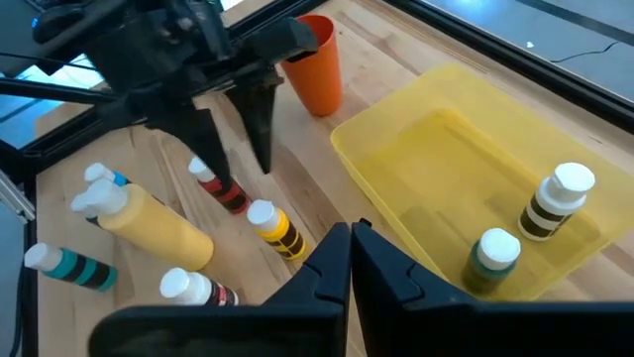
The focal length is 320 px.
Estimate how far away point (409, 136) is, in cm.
43.3
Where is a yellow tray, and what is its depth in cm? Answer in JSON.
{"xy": [450, 154], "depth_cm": 40.5}
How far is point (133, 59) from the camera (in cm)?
18.2
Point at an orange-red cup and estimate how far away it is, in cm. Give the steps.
Pixel: (313, 74)
Endpoints: (283, 69), (338, 62)
Size in pixels = sqrt((338 - 283)**2 + (69 - 62)**2) = 55 px
True size ~ 7.2 cm
Distance from the camera = focal length * true size / size in pixels = 320 * 7.2 / 55 = 41.9 cm
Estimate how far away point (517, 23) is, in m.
1.710
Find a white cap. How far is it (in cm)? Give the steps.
Pixel: (498, 251)
Endpoints: (486, 267), (508, 233)
Size in pixels = sqrt((508 - 486)**2 + (267 - 233)**2) = 40 px
True size ~ 3.1 cm
Distance from the camera = focal length * true size / size in pixels = 320 * 3.1 / 40 = 24.8 cm
